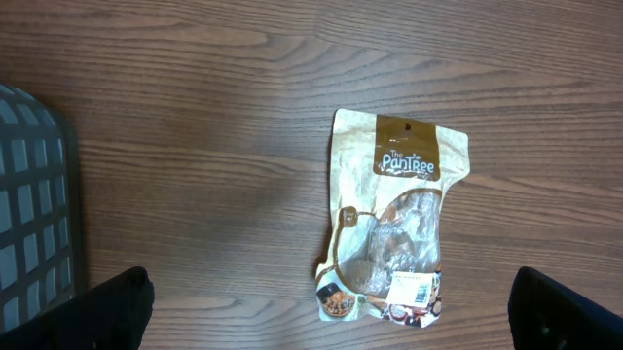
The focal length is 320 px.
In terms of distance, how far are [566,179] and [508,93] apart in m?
0.13

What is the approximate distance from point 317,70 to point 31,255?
0.29 m

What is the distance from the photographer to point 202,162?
325 mm

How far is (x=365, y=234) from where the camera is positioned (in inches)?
13.15

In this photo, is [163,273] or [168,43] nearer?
[168,43]

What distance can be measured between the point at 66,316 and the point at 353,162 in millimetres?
280

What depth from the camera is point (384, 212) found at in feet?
1.09

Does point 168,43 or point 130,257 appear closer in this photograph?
point 168,43

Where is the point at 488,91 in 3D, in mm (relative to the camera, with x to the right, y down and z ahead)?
(196, -94, 351)

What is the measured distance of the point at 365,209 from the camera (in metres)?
0.33

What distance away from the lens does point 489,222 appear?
1.224 feet

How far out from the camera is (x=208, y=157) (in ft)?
1.06

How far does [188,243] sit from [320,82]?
0.721ft

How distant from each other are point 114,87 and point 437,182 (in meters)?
0.34

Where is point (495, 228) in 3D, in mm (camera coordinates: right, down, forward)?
(219, 63, 376)

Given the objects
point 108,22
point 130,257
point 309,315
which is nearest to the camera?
point 108,22

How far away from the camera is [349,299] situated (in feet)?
1.10

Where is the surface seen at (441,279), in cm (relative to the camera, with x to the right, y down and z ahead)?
(15.4, 12.4, 37.7)

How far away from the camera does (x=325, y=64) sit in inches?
12.84

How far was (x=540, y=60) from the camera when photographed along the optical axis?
0.35m

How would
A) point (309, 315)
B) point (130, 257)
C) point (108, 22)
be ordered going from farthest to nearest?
point (309, 315) → point (130, 257) → point (108, 22)

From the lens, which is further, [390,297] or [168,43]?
[390,297]

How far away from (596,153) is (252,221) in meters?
0.41
